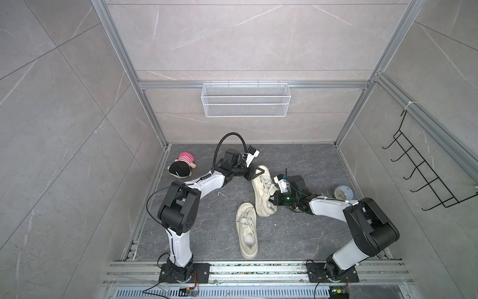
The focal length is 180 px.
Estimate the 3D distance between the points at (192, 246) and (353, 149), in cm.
107.0
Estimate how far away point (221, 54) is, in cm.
83.6
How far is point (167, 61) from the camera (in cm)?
86.3
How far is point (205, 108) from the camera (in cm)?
92.1
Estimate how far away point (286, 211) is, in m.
0.93
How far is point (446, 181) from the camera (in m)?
0.62
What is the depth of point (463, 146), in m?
0.56
